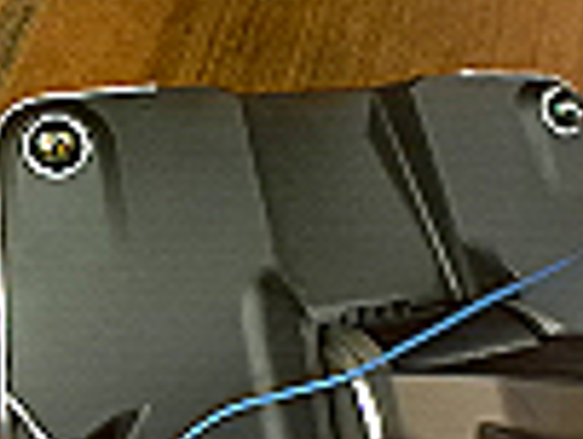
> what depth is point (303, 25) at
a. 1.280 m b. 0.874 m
b
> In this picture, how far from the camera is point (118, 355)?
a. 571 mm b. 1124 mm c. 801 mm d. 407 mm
d
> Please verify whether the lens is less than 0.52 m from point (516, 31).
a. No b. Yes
a
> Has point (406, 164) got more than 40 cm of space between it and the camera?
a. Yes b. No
a
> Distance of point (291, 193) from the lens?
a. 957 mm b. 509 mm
b
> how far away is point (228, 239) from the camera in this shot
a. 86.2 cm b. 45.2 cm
b
